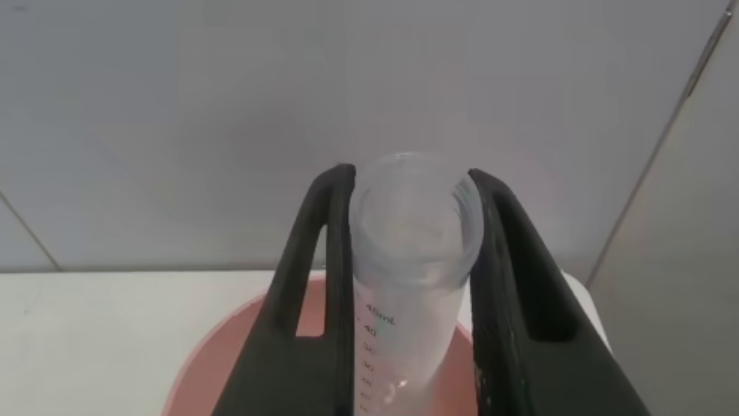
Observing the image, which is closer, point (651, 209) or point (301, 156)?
point (301, 156)

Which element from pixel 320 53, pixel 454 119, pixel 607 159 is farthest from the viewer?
pixel 607 159

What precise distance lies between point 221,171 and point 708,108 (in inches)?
10.82

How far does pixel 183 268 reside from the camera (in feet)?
1.170

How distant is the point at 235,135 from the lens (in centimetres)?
27.2

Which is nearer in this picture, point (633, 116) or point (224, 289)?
point (633, 116)

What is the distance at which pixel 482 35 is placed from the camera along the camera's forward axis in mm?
232

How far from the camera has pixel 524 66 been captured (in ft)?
0.803

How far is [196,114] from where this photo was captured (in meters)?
0.261

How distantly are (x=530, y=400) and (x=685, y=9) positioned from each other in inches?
9.16

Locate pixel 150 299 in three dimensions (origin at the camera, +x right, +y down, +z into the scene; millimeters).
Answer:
(-151, 63, 336)

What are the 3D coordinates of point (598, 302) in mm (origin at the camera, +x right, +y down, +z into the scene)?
(178, 74, 379)

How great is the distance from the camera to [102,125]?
10.45 inches

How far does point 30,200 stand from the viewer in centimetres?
30.6

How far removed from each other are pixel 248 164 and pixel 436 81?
11.8 cm

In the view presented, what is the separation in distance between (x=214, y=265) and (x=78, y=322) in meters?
0.094

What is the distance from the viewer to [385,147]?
28.0cm

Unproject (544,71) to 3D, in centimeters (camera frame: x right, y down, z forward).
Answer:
(8.9, -6.9, 24.7)

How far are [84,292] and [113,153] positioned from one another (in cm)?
12.2

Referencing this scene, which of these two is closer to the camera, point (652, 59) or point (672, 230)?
point (652, 59)

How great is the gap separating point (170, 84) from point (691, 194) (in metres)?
0.307

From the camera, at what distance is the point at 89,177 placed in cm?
29.3

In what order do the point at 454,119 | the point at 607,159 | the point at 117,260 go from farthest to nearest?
the point at 117,260
the point at 607,159
the point at 454,119
